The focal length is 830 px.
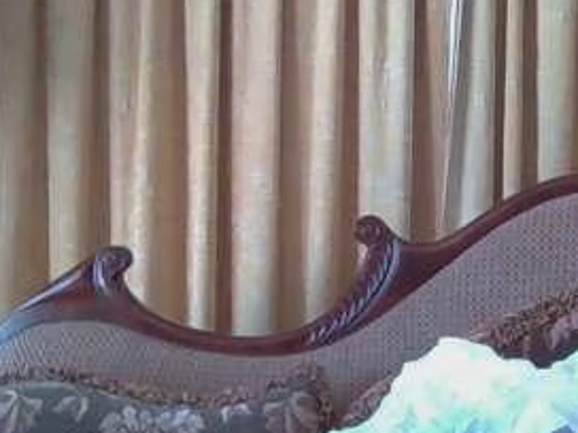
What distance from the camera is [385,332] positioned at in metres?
1.69

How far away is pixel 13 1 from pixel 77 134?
0.41 m

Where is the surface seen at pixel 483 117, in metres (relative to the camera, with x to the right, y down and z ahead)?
(0.517, -0.263, 2.170)

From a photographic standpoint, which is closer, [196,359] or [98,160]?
[196,359]

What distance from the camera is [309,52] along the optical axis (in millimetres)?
2289

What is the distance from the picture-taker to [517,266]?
159.9 cm

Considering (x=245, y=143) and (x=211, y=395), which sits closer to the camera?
(x=211, y=395)

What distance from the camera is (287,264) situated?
7.545 ft

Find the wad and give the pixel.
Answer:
[487,404]

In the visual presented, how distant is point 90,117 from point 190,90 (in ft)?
0.97

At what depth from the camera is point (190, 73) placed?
2.37 meters

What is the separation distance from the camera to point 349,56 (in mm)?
2264

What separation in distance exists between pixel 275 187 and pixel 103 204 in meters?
0.51

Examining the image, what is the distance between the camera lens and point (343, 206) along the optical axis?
227.3 cm

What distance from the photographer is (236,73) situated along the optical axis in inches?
91.78

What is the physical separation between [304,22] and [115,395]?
1.16m

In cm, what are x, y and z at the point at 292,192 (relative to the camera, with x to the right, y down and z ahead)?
(1.7, -6.5, 230.3)
